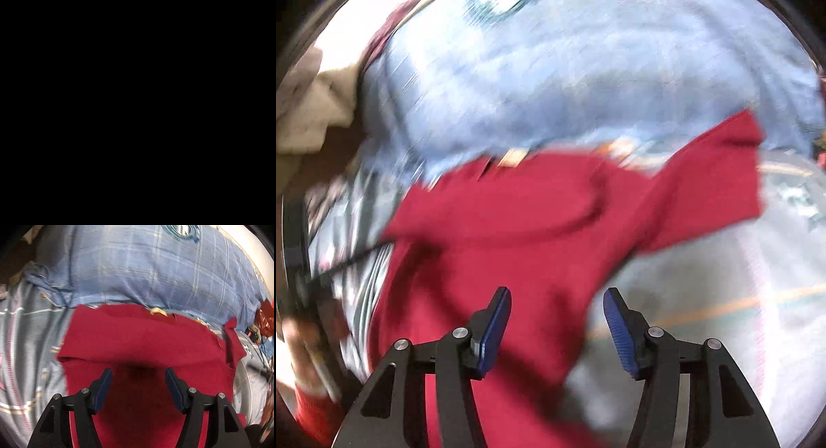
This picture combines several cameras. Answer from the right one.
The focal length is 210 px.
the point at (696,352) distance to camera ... 6.1 cm
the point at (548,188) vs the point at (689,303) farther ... the point at (548,188)
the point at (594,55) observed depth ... 22.7 cm
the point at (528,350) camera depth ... 14.0 cm
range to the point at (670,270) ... 15.3 cm
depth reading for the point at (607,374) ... 12.2 cm
